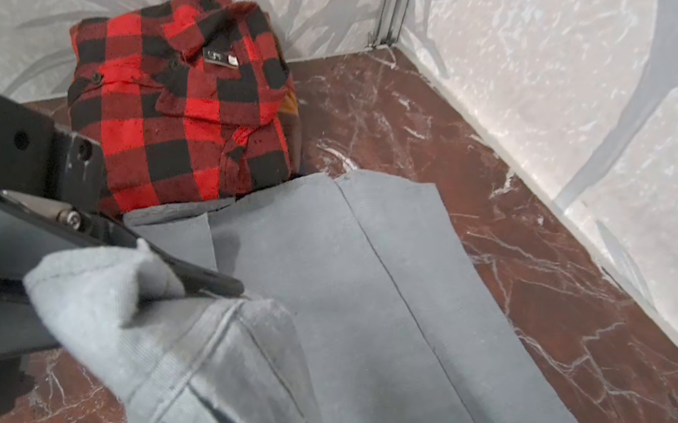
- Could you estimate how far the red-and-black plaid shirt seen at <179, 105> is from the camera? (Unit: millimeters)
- 400 millimetres
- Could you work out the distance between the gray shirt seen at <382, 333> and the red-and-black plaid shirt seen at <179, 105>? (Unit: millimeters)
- 281 millimetres
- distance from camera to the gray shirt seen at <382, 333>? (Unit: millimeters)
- 361 millimetres
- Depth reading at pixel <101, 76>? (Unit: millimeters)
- 402 millimetres
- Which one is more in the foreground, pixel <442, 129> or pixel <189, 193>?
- pixel <189, 193>
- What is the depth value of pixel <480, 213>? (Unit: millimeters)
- 481 millimetres
